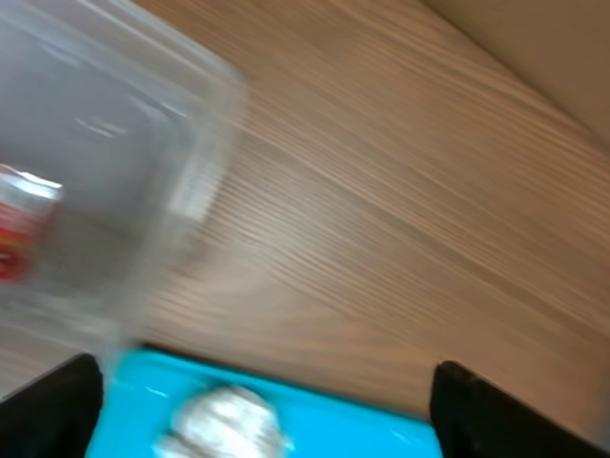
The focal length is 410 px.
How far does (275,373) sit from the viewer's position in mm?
325

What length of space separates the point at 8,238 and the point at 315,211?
0.21 meters

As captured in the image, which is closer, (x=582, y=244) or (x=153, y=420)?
(x=153, y=420)

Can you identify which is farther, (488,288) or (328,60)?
(488,288)

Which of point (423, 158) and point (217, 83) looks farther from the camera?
point (423, 158)

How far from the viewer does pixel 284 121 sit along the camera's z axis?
12.29 inches

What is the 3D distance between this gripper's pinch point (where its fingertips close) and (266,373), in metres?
0.24

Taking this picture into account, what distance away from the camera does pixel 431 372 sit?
14.78 inches

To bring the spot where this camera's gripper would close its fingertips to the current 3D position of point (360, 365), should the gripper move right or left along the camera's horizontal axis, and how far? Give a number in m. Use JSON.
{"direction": "right", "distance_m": 0.055}

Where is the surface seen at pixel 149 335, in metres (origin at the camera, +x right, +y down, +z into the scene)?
(-0.113, 0.077, 0.290)

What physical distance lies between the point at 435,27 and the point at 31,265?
0.36 metres

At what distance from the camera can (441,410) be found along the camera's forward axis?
0.306 ft

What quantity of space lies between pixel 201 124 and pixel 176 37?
6.2cm

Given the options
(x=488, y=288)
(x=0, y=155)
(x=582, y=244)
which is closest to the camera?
(x=0, y=155)

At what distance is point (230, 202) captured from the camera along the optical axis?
30.3cm

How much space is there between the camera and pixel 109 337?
27.9cm

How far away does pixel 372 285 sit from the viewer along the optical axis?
349mm

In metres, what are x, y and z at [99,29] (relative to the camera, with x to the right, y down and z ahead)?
(-0.137, -0.133, 0.263)

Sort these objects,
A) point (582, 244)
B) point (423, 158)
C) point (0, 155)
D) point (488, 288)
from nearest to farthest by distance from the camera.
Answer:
point (0, 155), point (423, 158), point (488, 288), point (582, 244)

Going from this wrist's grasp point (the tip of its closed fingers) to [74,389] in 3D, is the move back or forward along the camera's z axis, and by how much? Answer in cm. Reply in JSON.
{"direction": "back", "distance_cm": 1.7}

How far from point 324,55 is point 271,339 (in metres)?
0.22

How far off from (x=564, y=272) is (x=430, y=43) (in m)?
0.25

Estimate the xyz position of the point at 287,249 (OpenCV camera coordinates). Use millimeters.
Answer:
(-14, 16, 321)

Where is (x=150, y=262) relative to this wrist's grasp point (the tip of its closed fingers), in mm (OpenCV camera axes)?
(-101, -10, 192)

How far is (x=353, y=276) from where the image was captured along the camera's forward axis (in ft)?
1.12

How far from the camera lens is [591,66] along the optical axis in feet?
1.09

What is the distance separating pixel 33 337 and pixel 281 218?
193mm
